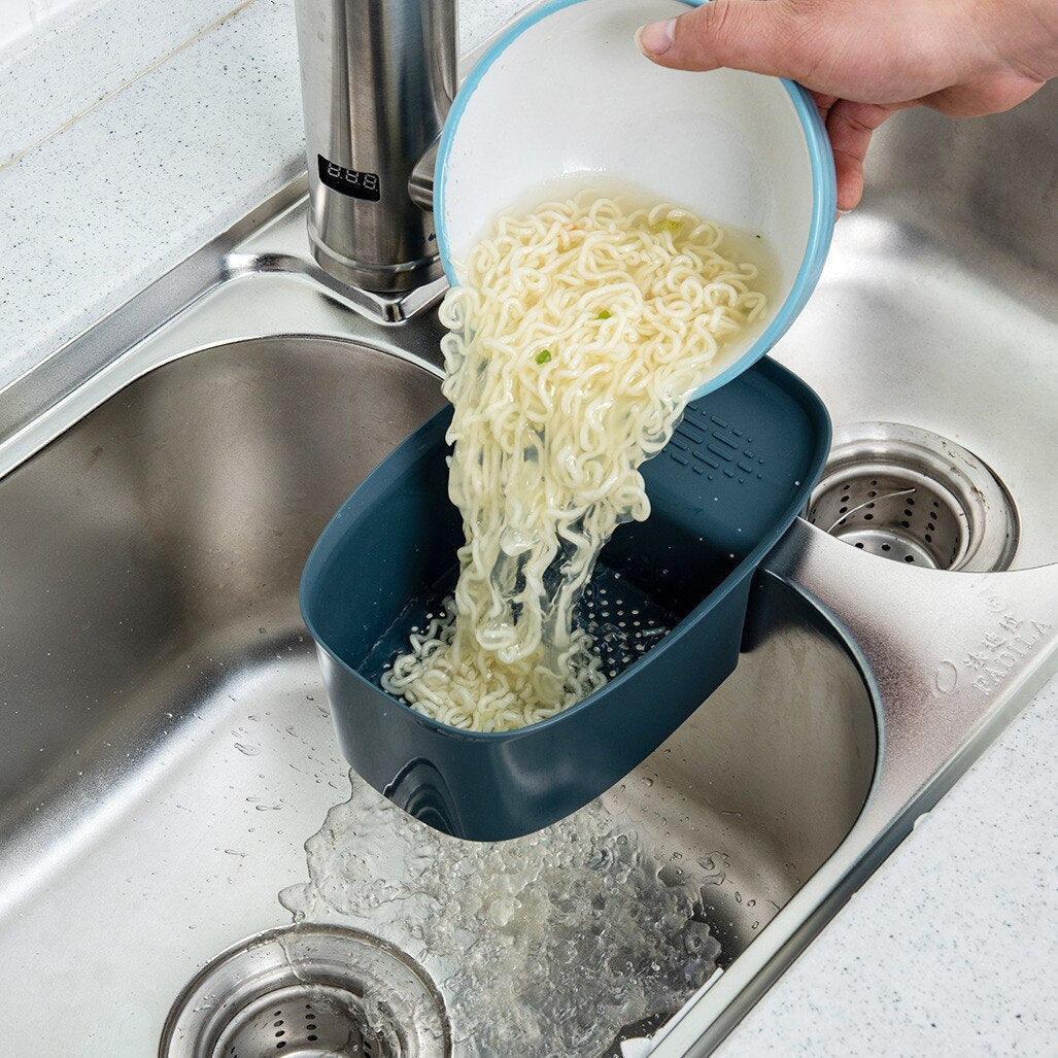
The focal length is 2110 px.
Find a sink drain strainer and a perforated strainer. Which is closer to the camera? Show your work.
Sink drain strainer: pixel (914, 499), depth ≈ 106.5 cm
Perforated strainer: pixel (632, 583), depth ≈ 93.7 cm
Depths: 93.7 < 106.5
Answer: perforated strainer
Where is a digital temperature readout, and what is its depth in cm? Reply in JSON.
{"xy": [348, 180], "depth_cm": 92.8}
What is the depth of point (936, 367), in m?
1.114
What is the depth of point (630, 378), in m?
0.843
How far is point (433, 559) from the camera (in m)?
0.922
